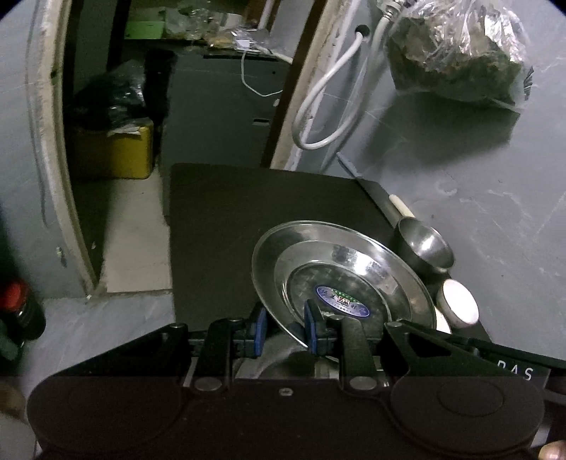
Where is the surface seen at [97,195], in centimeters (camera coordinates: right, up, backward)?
(-114.4, 28.8, -129.0)

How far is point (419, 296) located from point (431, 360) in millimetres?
157

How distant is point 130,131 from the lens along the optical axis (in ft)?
3.98

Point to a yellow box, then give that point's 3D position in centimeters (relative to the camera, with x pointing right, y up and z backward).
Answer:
[113,152], at (-103.0, 54.0, -126.6)

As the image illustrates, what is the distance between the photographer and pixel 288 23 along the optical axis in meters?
1.02

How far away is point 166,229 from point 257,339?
1349 millimetres

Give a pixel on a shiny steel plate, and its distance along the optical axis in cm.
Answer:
(340, 280), 23.0 cm

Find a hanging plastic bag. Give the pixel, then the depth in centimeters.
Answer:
(453,53), 26.0 centimeters

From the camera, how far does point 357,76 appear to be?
621 millimetres

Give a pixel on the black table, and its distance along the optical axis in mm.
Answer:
[248, 212], 397 mm

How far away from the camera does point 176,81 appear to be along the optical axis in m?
0.80

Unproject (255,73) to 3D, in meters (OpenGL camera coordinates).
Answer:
(-0.121, 0.670, -0.889)

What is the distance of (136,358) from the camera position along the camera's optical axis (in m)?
0.07

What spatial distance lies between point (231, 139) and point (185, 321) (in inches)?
38.90

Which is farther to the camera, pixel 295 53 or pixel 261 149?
pixel 261 149

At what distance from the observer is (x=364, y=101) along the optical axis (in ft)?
2.10

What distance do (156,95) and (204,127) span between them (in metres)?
0.66

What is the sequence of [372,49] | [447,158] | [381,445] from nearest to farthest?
[381,445] < [447,158] < [372,49]

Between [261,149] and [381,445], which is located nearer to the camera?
[381,445]

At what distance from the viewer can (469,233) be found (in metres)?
0.41

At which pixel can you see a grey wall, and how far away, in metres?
(478, 177), 0.386 metres

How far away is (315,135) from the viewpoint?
2.484 feet
